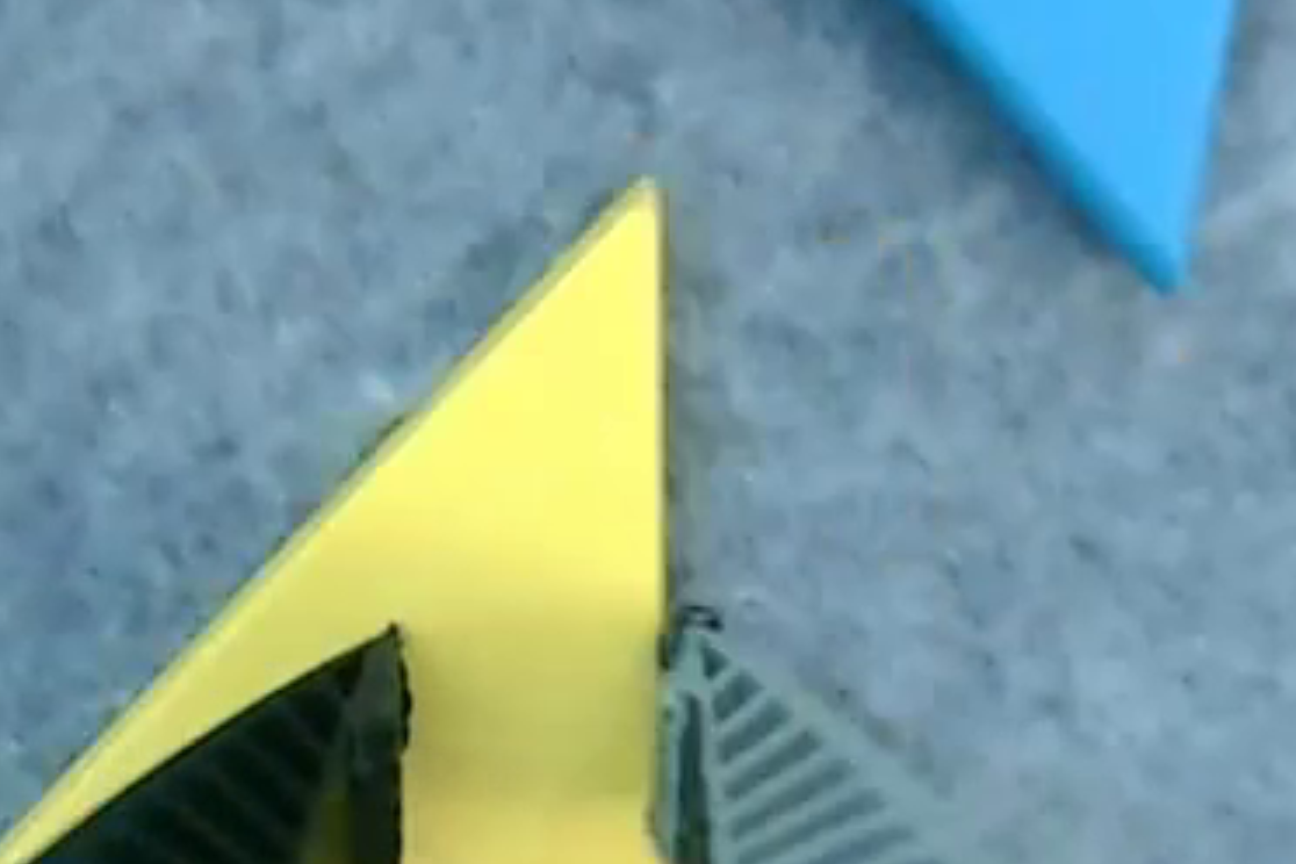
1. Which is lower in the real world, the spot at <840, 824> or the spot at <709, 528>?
the spot at <709, 528>
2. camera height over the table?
10.7 centimeters
